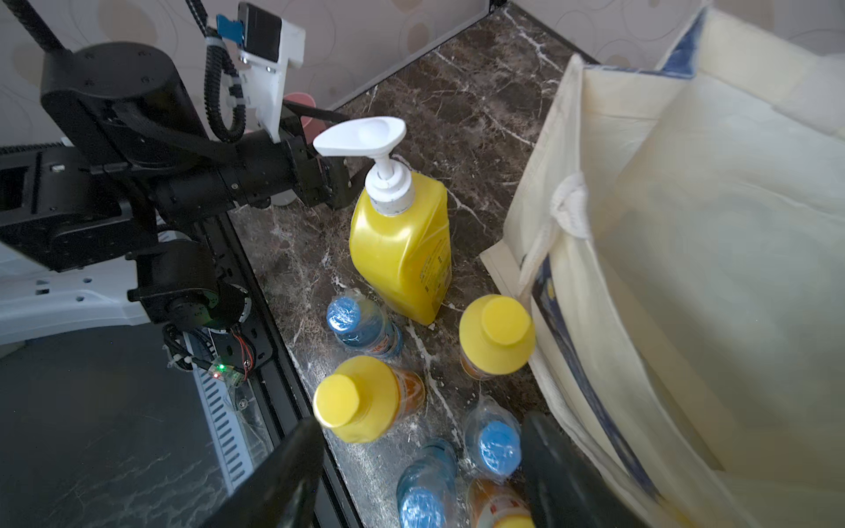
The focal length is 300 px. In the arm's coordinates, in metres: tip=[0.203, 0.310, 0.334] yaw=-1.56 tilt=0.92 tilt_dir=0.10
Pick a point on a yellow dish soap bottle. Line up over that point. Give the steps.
Yellow dish soap bottle: at (400, 248)
Going straight down, the gripper lands at: (452, 421)
Error right in the picture ≈ -0.030 m
Error up in the picture ≈ 0.114 m
Picture right, in the arm's axes = (cos(yaw), sin(yaw)) = (cos(-1.56), sin(-1.56)) = (0.011, -1.000)
Picture up, in the arm's axes = (-sin(yaw), cos(yaw)) = (1.000, 0.011)
Move = error right * picture right + error up * picture up = -0.030 * (0.011, -1.000) + 0.114 * (1.000, 0.011) = (0.114, 0.031) m
Target = tip + move = (0.203, 0.310) + (0.114, 0.031) = (0.317, 0.341) m
Length of the move = sqrt(0.114^2 + 0.031^2) = 0.118 m
Lined up before moving (within 0.02 m)? 0.118 >= 0.02, so no
